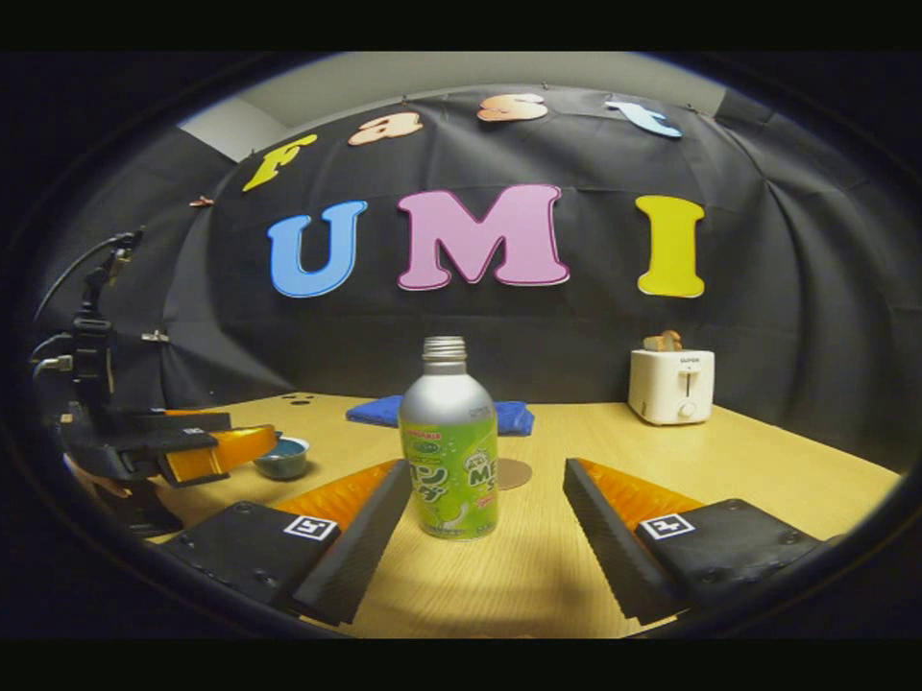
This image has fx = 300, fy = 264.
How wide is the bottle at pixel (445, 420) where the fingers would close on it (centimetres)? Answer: Around 6 cm.
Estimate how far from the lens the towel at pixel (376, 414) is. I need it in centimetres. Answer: Around 56 cm.
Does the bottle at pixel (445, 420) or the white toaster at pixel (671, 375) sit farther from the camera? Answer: The white toaster.
